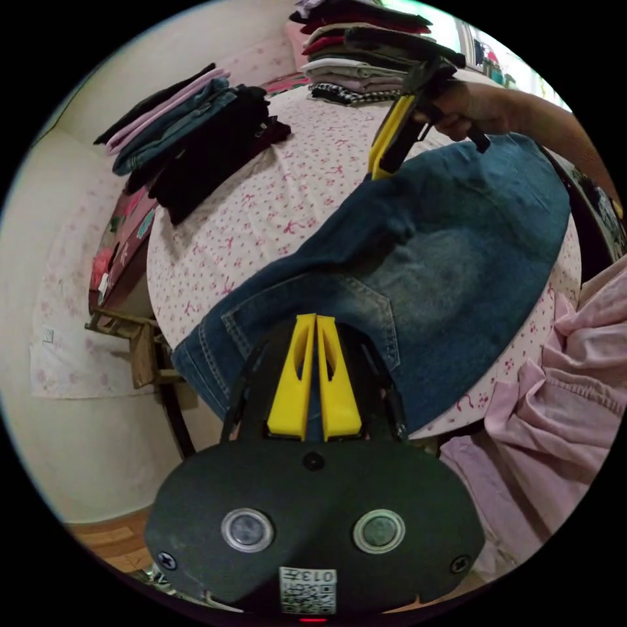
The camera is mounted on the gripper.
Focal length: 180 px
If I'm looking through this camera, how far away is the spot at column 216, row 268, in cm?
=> About 29.0 centimetres.
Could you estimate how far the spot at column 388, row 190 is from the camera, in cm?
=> About 17.7 centimetres.
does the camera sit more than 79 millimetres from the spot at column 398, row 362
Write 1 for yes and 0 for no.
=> 1
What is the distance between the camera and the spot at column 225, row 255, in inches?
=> About 11.4 inches.
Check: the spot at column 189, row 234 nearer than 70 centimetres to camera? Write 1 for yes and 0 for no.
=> 1
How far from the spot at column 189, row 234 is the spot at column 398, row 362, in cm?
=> About 47.8 centimetres.
